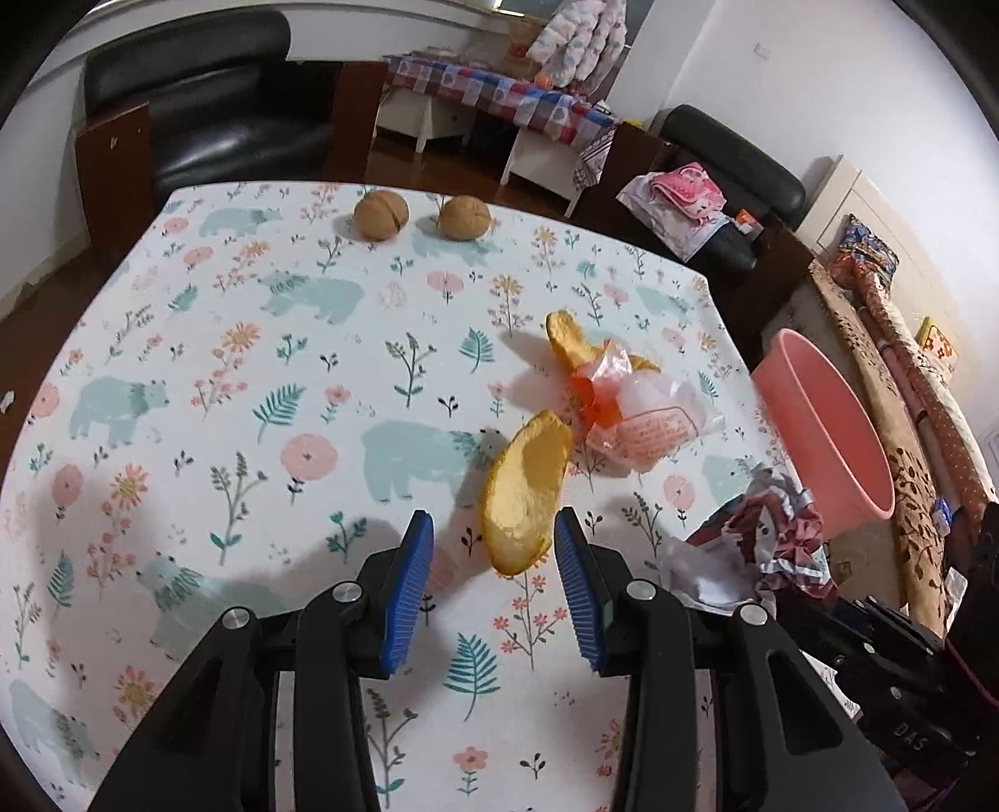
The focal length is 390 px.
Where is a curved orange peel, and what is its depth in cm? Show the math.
Location: (522, 495)
Endpoints: (485, 483), (559, 499)
Span in pixels = √((559 − 485)² + (499 − 483)²) = 76 px
Real span ≈ 3.0 cm
Depth = focal length × real span ÷ span in pixels = 390 × 3.0 ÷ 76 = 15.4 cm
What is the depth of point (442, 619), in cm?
12.2
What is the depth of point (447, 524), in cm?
14.4
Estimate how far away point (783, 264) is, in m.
1.070
